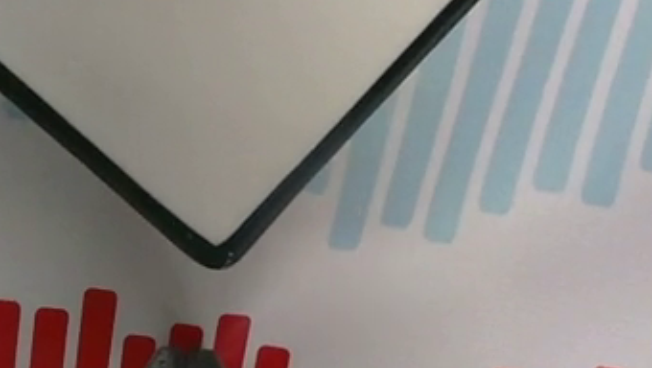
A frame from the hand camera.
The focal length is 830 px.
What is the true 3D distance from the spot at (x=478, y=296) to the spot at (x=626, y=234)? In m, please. 0.031 m
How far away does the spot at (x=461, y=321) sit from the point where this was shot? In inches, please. 6.7 in
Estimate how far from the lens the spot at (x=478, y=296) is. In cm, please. 17.0 cm
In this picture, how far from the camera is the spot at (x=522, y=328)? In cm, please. 17.3 cm
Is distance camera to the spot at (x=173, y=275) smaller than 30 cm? yes
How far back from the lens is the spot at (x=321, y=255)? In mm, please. 163 mm
